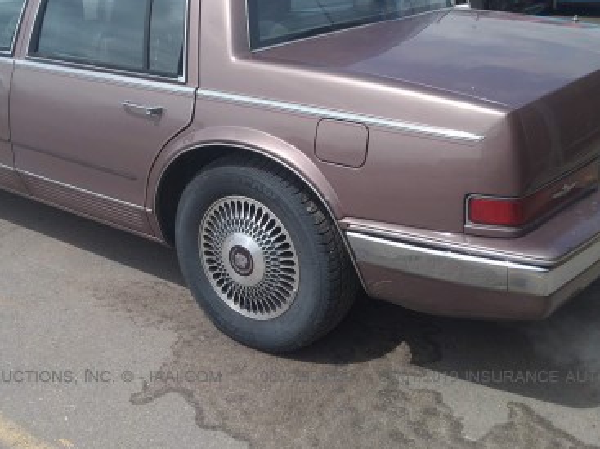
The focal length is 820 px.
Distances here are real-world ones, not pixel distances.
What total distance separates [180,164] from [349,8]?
1056 millimetres

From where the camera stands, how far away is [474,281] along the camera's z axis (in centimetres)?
272

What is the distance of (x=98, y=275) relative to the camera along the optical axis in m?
4.07

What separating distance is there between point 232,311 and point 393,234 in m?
0.89

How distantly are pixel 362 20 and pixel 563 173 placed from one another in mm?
1257

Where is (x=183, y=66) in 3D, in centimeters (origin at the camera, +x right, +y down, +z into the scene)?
(-47, -64, 326)

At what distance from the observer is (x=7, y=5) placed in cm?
395

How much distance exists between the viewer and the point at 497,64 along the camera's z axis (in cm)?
306

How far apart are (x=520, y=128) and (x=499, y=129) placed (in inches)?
3.2

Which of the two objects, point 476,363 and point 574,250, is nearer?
point 574,250

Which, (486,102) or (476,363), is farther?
(476,363)

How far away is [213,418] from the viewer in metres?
2.97

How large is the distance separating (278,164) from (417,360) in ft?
3.27

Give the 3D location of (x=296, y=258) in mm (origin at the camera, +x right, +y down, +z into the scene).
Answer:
(-14, 128, 3102)

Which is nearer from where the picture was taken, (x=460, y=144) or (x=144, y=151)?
(x=460, y=144)

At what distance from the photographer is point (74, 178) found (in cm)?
372

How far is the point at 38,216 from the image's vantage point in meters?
4.81

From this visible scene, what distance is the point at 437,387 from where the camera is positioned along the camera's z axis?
10.4 feet

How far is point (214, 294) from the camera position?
11.2 ft

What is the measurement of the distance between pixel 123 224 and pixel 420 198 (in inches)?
60.2

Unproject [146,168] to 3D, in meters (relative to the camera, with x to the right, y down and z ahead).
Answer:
(-0.64, -0.23, 3.41)
